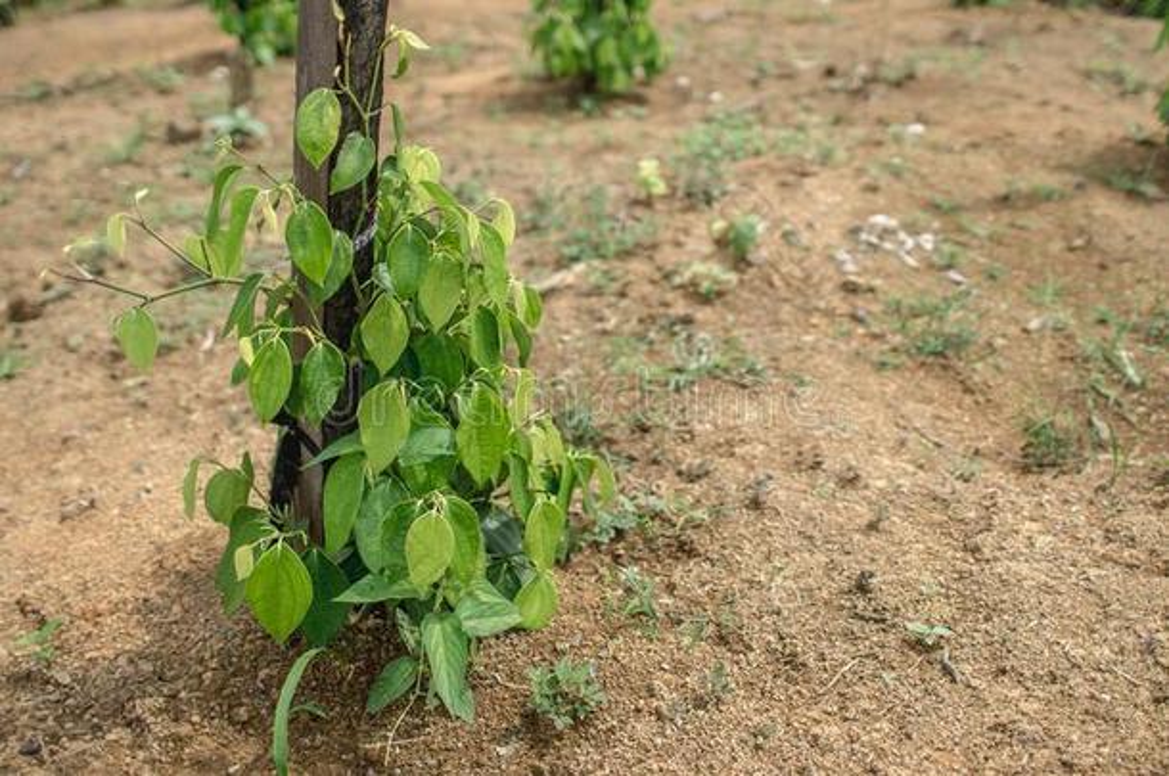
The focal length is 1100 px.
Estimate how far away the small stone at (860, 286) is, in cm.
332.2
